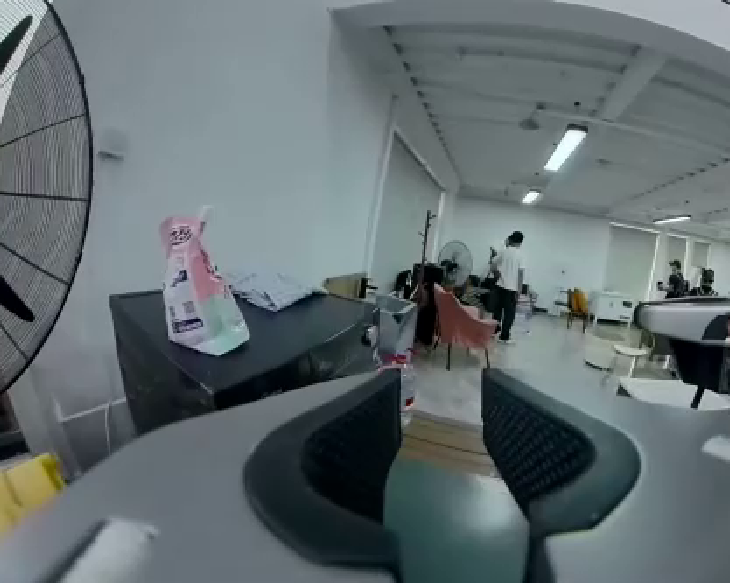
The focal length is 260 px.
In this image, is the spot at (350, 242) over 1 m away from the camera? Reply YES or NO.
YES

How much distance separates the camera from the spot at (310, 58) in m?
1.132 m

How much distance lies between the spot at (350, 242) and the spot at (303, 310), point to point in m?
1.425 m

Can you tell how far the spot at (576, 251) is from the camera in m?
3.841 m

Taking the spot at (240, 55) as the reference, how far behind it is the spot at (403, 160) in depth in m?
2.133 m

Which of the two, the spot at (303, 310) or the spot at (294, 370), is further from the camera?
the spot at (303, 310)

